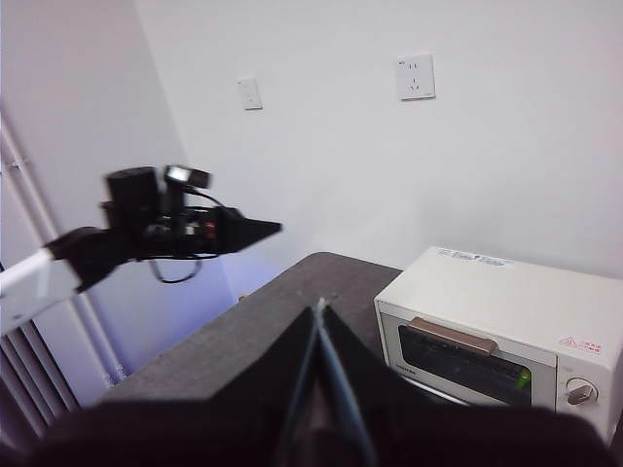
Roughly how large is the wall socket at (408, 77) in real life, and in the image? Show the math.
Real size ≈ 7.9 cm
Opposite edges: (396, 79), (433, 75)
Size in the image = √((433 − 396)² + (79 − 75)²) = 37 px
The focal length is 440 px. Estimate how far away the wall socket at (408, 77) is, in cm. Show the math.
Depth = focal length × real size ÷ size in the image = 440 × 7.9 ÷ 37 = 93.9 cm
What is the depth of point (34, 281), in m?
0.471
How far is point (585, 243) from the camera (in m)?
0.845
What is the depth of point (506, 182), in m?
0.888
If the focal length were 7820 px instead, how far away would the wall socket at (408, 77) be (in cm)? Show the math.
Depth = focal length × real size ÷ size in the image = 7820 × 7.9 ÷ 37 = 1669.7 cm
